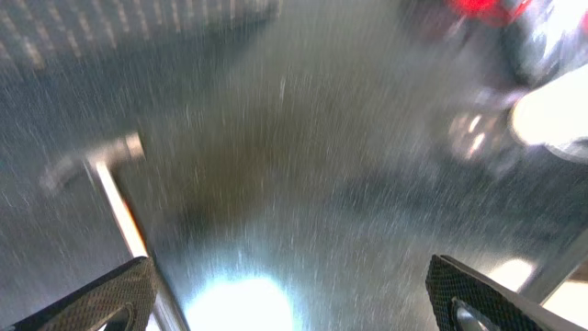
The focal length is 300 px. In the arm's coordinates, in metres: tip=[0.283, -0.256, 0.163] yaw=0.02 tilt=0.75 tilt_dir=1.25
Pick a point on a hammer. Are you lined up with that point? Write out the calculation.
Hammer: at (121, 151)
Going straight down, the gripper lands at: (236, 240)
Offset right in the picture: about -0.092 m
Offset up in the picture: about 0.066 m
Picture right, in the arm's axes = (cos(yaw), sin(yaw)) = (cos(0.02), sin(0.02)) = (1.000, 0.020)
Picture up, in the arm's axes = (-sin(yaw), cos(yaw)) = (-0.020, 1.000)
Move = offset right * picture right + offset up * picture up = -0.092 * (1.000, 0.020) + 0.066 * (-0.020, 1.000) = (-0.093, 0.064) m
Target = tip + move = (0.283, -0.256) + (-0.093, 0.064) = (0.190, -0.192) m
Length of the move = sqrt((-0.093)^2 + 0.064^2) = 0.113 m
Lined up (within 0.02 m)? 0.113 >= 0.02, so no
